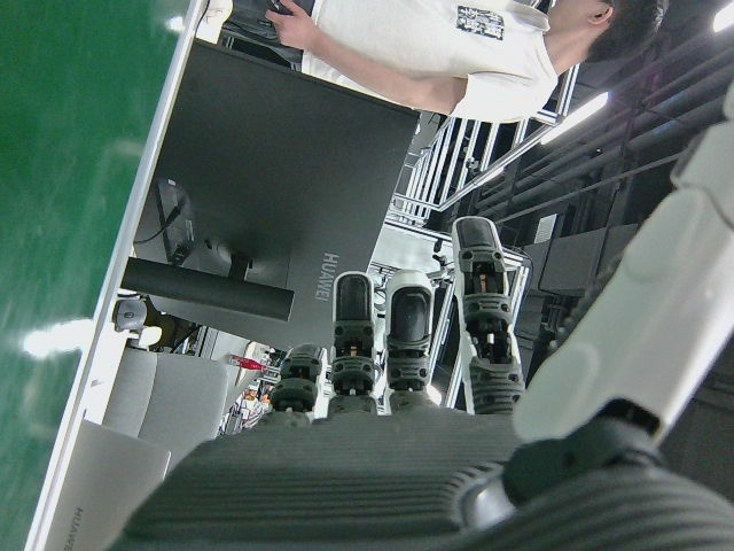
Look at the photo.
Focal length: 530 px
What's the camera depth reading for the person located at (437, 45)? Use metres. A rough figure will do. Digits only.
1.32
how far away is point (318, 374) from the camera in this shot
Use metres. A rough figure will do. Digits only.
0.20
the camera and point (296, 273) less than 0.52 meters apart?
nope
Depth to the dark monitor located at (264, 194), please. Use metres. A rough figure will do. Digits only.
0.60
